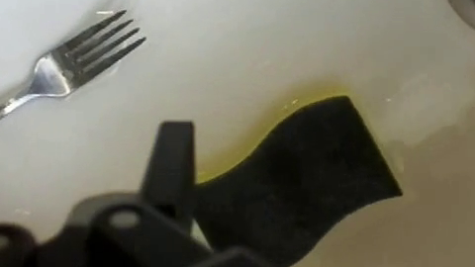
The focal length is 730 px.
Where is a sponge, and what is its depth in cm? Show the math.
Position in the image: (313, 175)
Opposite edges: (261, 142), (322, 237)
Size in the image = √((322 − 261)² + (237 − 142)²) = 113 px
Real size ≈ 6.7 cm
Distance from the camera = focal length × real size ÷ size in the image = 730 × 6.7 ÷ 113 = 43.3 cm
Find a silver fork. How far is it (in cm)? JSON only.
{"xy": [84, 56], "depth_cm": 42.3}
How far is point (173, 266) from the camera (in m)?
0.100
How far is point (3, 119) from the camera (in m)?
0.431
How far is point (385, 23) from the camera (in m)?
0.432
